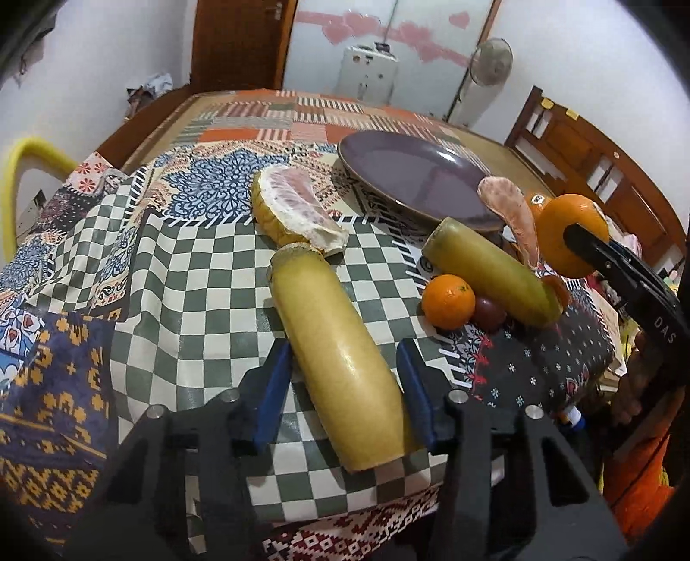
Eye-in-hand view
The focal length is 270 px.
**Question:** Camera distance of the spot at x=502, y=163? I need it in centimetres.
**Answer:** approx. 106.6 centimetres

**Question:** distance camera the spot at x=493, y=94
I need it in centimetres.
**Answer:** approx. 142.7 centimetres

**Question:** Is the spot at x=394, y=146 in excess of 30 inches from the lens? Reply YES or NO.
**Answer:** NO

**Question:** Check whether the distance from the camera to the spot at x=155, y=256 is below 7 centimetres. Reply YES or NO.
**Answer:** NO

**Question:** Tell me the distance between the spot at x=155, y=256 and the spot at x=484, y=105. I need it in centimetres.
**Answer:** approx. 230.6 centimetres

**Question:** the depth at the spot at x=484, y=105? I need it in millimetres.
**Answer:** approx. 1552 millimetres

